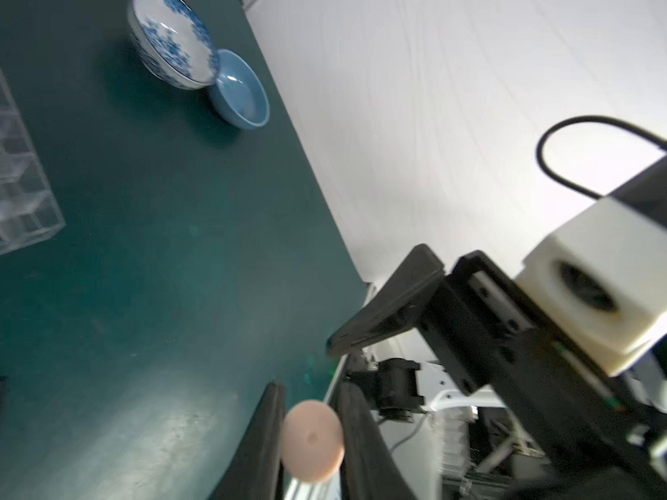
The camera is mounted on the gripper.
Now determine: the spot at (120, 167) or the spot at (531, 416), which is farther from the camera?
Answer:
The spot at (120, 167).
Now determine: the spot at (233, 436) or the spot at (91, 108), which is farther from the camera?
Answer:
The spot at (233, 436).
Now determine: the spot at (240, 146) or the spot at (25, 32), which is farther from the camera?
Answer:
The spot at (240, 146).
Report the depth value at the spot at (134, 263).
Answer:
Roughly 27 cm.
